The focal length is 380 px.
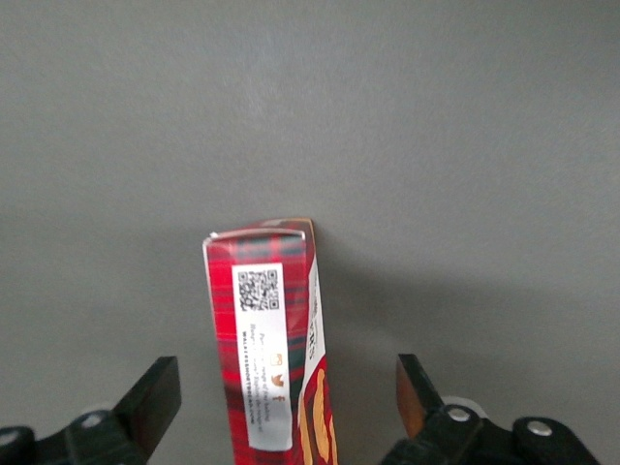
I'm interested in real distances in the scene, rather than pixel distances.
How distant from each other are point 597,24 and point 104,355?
380 mm

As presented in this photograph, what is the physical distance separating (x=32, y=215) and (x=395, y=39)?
0.866ft

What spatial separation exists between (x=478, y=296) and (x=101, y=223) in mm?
255

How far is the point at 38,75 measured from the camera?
0.241m

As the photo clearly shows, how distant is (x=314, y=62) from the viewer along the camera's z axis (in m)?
0.233

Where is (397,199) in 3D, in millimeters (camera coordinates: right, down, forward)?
(54, -25, 240)

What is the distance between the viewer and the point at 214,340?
0.257 meters

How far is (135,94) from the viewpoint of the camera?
9.45 inches

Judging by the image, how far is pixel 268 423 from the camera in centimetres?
15.3

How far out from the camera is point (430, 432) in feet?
0.315

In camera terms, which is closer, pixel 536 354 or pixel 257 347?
pixel 257 347

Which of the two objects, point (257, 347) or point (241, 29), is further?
point (241, 29)

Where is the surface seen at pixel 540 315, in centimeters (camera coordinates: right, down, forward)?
(14.9, 5.1, 24.4)

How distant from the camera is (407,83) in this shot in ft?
0.760

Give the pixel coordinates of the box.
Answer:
[266, 339]

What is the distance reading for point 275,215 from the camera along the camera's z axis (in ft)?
0.802

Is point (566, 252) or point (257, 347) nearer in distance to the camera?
point (257, 347)

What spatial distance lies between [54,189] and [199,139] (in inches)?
4.10
